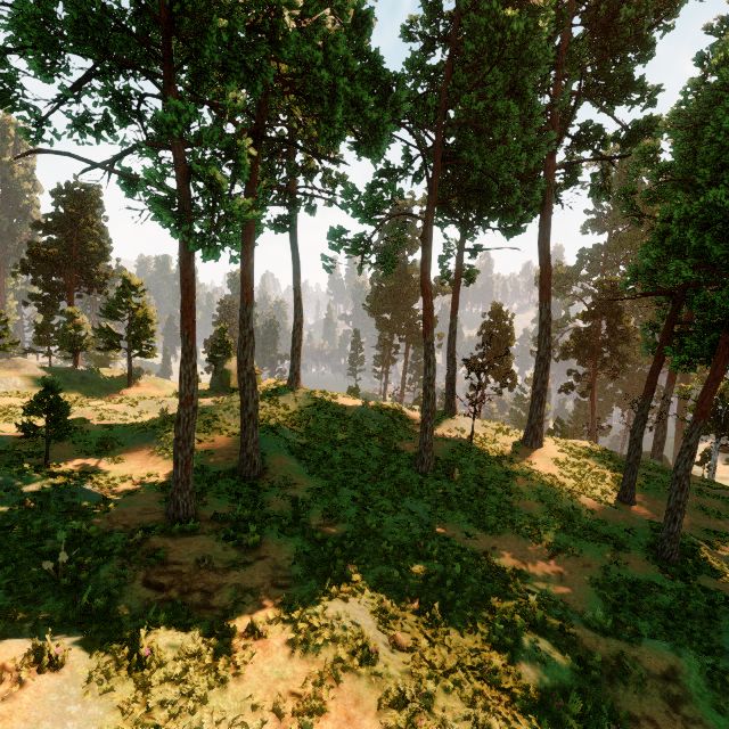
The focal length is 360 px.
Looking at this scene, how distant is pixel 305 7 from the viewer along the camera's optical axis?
36.8 ft

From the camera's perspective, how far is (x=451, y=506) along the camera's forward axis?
17438mm

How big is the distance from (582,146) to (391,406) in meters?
25.2

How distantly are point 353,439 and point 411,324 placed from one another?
155ft

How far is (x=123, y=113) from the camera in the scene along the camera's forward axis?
12250mm

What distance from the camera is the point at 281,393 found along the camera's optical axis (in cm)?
2566

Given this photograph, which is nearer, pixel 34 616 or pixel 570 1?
pixel 34 616

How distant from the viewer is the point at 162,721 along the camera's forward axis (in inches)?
219

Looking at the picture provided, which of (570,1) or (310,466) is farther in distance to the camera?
(570,1)

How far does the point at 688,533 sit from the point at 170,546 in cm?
2332

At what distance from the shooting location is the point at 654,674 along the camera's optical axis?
883cm

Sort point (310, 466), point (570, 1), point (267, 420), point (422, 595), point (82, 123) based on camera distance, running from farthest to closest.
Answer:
point (570, 1), point (267, 420), point (310, 466), point (82, 123), point (422, 595)

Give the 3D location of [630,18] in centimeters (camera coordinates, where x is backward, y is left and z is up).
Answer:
(-2350, -1715, 2229)

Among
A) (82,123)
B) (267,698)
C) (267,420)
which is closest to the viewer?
(267,698)

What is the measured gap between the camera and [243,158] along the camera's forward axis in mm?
9070

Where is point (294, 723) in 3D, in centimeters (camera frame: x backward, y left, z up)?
(-600, 115, -592)

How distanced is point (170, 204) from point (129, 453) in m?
13.8

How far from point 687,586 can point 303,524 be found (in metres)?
14.9

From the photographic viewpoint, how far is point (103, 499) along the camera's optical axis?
1296 centimetres

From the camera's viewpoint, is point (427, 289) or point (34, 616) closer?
point (34, 616)

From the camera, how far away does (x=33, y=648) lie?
5867 millimetres

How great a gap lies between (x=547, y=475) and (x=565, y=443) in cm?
804

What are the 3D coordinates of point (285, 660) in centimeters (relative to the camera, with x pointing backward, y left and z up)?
(-700, 152, -567)
